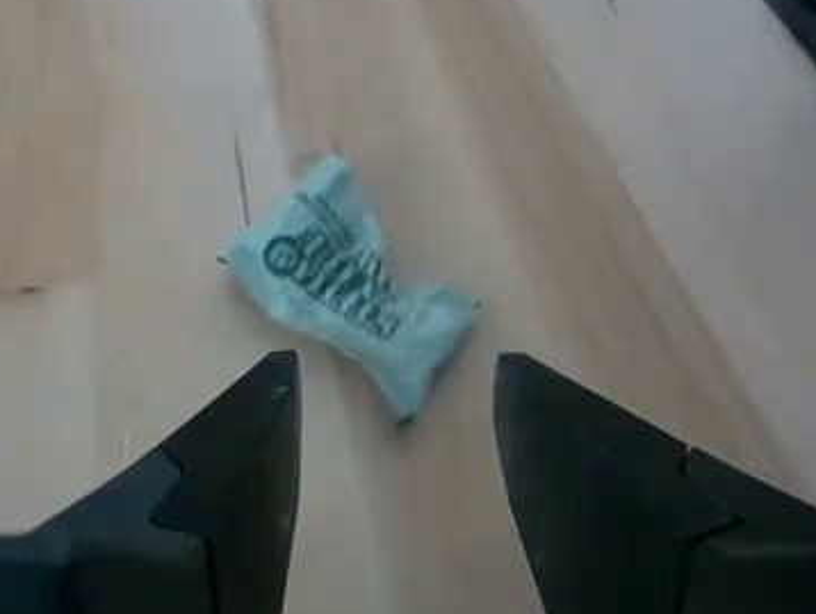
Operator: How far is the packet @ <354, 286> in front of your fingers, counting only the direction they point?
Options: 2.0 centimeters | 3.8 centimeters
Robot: 3.8 centimeters
